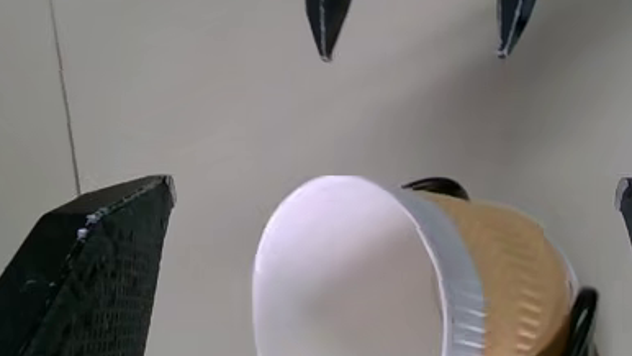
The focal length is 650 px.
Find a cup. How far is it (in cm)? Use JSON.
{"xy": [449, 268], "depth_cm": 16.5}
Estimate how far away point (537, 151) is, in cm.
35.2
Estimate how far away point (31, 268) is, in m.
0.068
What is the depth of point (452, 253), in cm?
17.1
